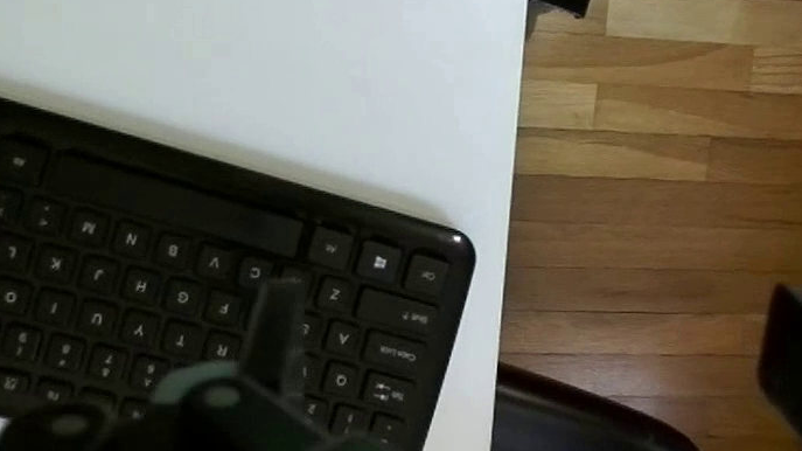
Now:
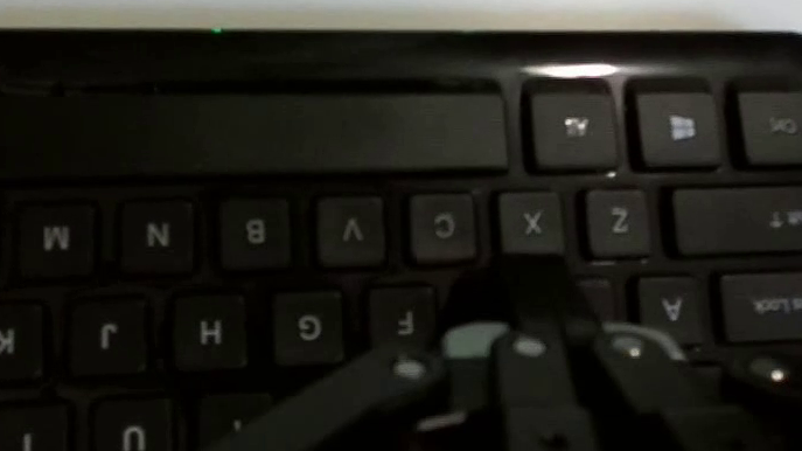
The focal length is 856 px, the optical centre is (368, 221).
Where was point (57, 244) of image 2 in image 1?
[88, 230]
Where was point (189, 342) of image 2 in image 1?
[131, 288]
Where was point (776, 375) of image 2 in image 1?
on the gripper
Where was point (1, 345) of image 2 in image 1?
[54, 265]
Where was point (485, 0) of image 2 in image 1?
[321, 167]
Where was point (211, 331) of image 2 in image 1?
[141, 286]
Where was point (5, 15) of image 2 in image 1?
[93, 108]
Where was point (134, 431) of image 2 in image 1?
[99, 316]
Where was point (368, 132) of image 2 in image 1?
[236, 222]
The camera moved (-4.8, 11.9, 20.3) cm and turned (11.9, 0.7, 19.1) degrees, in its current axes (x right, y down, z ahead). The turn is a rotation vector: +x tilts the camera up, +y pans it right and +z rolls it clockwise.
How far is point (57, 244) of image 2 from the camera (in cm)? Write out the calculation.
Match in image 1: (88, 230)
Lens distortion: small
Corrected for the turn = (88, 230) rotated by (-11.9, -0.7, -19.1) degrees = (116, 506)
Parallax in y = 506 - 244 = 262 px
Pixels from centre = 506 - 221 = 285 px
Depth = (focal length * move down - pixels from centre * move ahead) / parallax = (856 * 11.9 - 285 * 20.3) / 262 = (10186.4 - 5785.5) / 262 = 4400.9 / 262 = 16.8 cm
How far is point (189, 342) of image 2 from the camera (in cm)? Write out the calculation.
Match in image 1: (131, 288)
Lens distortion: small
Corrected for the turn = (131, 288) rotated by (-11.9, -0.7, -19.1) degrees = (175, 551)
Parallax in y = 551 - 342 = 209 px
Pixels from centre = 551 - 221 = 330 px
Depth = (focal length * move down - pixels from centre * move ahead) / parallax = (856 * 11.9 - 330 * 20.3) / 209 = (10186.4 - 6699) / 209 = 3487.4 / 209 = 16.7 cm
